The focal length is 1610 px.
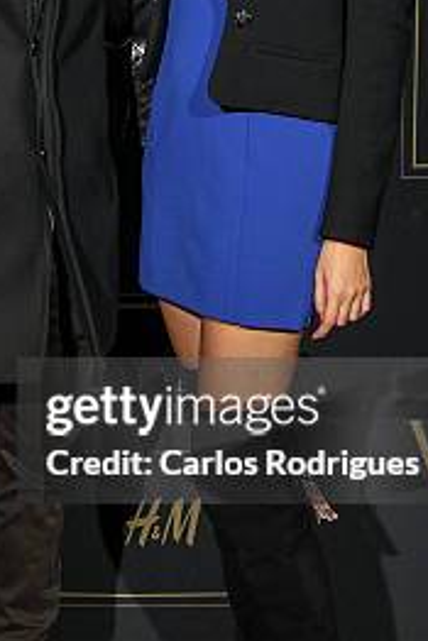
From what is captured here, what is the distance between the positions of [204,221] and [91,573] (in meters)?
1.06

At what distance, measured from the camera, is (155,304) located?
3044 mm

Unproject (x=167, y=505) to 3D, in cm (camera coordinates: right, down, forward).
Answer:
(-9, 36, 320)

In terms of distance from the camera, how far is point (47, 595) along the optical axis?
283 cm

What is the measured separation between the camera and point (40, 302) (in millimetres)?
2446

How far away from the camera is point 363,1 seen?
2.29 m

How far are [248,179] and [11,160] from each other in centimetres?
35

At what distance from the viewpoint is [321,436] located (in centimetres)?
315

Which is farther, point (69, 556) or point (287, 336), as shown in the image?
point (69, 556)

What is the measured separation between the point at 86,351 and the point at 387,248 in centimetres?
75

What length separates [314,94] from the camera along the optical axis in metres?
2.34

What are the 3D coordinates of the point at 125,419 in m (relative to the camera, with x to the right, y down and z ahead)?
(-0.17, 0.19, 3.09)

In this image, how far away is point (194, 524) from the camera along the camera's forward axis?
3209 millimetres

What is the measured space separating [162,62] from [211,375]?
0.49 m

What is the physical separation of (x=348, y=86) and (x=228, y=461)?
626mm

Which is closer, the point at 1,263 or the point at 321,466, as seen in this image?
the point at 1,263

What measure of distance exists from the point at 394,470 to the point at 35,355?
3.25 ft

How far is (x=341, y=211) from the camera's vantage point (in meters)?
2.36

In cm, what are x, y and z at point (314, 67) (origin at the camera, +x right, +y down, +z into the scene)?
(15, -37, 234)

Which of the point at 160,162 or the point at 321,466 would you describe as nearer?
the point at 160,162

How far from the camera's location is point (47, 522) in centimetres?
277
